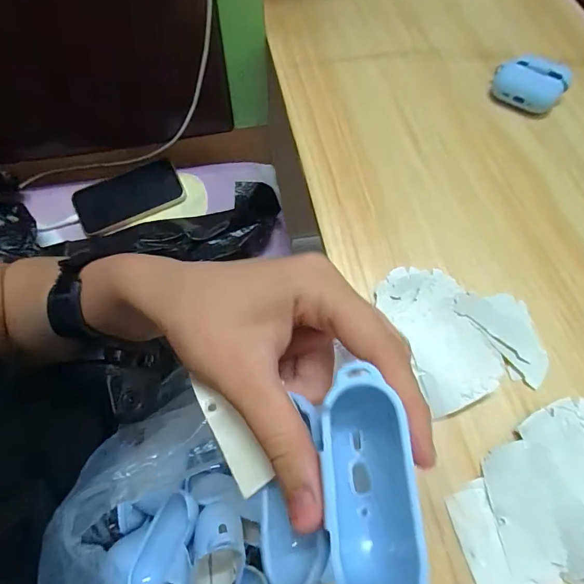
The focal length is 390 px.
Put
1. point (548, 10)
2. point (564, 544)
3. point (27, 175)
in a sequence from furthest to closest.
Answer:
point (27, 175) → point (548, 10) → point (564, 544)

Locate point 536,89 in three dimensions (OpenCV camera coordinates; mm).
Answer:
(250, -207, 396)

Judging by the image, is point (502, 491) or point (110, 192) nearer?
point (502, 491)

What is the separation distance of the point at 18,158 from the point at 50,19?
1.291ft

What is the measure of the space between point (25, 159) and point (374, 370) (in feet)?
1.868

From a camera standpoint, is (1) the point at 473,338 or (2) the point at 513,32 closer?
(1) the point at 473,338

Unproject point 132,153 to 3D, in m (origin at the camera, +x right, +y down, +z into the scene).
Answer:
(-0.228, -0.198, 0.551)

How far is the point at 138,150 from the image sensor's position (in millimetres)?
547

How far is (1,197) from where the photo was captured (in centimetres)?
49.5

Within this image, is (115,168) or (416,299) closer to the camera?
(416,299)

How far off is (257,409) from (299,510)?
3.4cm

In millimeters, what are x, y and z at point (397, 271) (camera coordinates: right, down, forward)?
(92, -18, 338)

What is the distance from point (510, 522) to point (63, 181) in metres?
0.659

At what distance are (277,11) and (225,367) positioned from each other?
1.807ft

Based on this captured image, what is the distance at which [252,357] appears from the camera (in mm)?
142

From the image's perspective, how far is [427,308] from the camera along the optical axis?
0.300 metres

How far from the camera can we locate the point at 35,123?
435 mm

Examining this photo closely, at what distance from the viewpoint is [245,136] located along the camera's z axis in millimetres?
573

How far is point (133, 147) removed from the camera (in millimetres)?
541

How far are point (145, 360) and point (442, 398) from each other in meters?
0.207

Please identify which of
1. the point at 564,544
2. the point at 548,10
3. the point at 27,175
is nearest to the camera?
the point at 564,544

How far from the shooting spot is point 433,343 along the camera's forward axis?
0.287 metres

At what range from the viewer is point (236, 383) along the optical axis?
141mm
